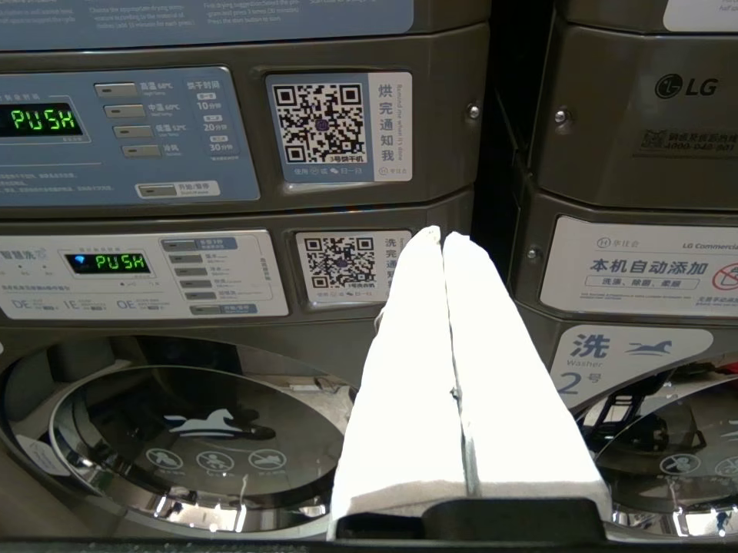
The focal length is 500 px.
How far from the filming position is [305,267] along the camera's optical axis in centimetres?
47.5

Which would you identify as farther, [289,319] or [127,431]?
[127,431]

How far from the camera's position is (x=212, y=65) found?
34.0 centimetres

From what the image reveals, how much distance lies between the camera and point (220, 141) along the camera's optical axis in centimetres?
37.7

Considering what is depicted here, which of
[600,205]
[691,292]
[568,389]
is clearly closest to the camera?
[600,205]

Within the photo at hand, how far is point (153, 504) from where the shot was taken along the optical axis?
85.9 cm

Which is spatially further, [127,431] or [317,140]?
[127,431]

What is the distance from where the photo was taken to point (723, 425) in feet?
2.072

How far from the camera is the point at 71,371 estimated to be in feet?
2.067

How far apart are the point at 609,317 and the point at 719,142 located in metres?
0.198

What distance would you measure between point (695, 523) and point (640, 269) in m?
0.616

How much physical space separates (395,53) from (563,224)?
209 mm

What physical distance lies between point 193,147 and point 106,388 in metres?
0.428

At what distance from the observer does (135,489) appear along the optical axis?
0.843m

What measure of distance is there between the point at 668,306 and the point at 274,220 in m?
0.383

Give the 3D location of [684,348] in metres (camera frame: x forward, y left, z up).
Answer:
(0.510, -0.334, -0.076)

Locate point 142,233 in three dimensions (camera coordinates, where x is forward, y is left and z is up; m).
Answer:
(0.439, 0.194, 0.037)

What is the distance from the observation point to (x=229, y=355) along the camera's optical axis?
58.6 centimetres

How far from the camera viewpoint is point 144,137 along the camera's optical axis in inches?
14.78

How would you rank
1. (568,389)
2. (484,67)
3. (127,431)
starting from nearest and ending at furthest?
(484,67) < (568,389) < (127,431)

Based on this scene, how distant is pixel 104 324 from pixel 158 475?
0.396 metres

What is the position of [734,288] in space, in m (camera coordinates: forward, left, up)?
(0.448, -0.342, -0.011)
